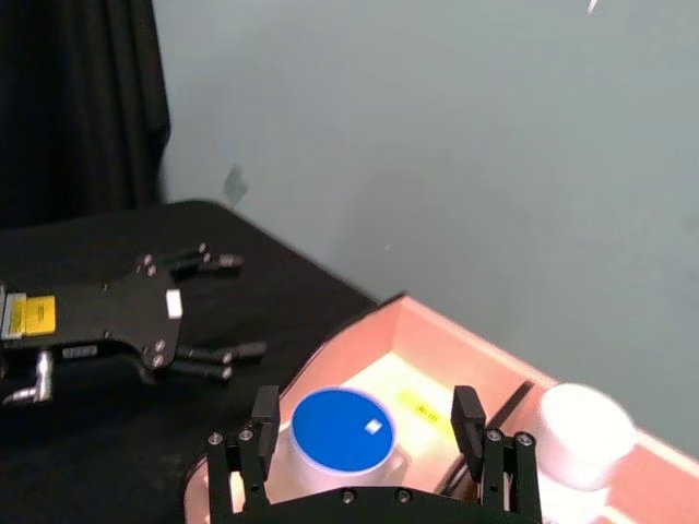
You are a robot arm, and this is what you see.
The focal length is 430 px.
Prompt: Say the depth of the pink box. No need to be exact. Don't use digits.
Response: twenty-four centimetres

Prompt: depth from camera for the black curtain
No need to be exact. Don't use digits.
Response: seventy-seven centimetres

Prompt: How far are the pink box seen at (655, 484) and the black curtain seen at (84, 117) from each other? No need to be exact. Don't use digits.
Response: ninety-two centimetres

